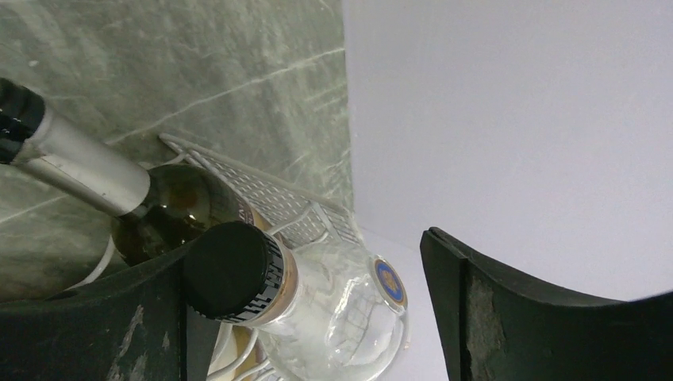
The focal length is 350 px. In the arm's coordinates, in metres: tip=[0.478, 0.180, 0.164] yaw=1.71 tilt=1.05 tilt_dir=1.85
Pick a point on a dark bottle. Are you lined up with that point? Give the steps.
Dark bottle: at (167, 202)
Spot straight below the gripper: (112, 132)
Offset right in the picture ~ -0.015 m, ignoring height (the point only appears right of the landing spot because of the viewpoint)
Offset up in the picture ~ -0.016 m
Picture right, in the arm's axes = (cos(yaw), sin(yaw)) = (cos(1.71), sin(1.71)) = (-0.139, 0.990)
Picture up, in the arm's axes = (-sin(yaw), cos(yaw)) = (-0.990, -0.139)
Move = offset right * picture right + offset up * picture up = -0.015 * (-0.139, 0.990) + (-0.016) * (-0.990, -0.139) = (0.018, -0.013) m
Goal = tip + move = (0.478, 0.180) + (0.018, -0.013) = (0.496, 0.167) m
Length of the move = sqrt(0.018**2 + (-0.013)**2) = 0.022 m
Lined up (within 0.02 m)? 0.022 >= 0.02, so no
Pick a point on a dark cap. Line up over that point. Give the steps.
Dark cap: at (232, 265)
Spot straight below the gripper: (112, 132)
Offset right in the picture ~ -0.048 m, ignoring height (the point only appears right of the landing spot because of the viewpoint)
Offset up in the picture ~ 0.032 m, ignoring height (the point only appears below the landing spot because of the viewpoint)
Picture right, in the arm's axes = (cos(yaw), sin(yaw)) = (cos(1.71), sin(1.71)) = (-0.139, 0.990)
Picture up, in the arm's axes = (-sin(yaw), cos(yaw)) = (-0.990, -0.139)
Move = offset right * picture right + offset up * picture up = -0.048 * (-0.139, 0.990) + 0.032 * (-0.990, -0.139) = (-0.025, -0.052) m
Goal = tip + move = (0.478, 0.180) + (-0.025, -0.052) = (0.453, 0.128) m
Length of the move = sqrt((-0.025)**2 + (-0.052)**2) = 0.058 m
Lined up already (within 0.02 m)? 0.058 >= 0.02, so no
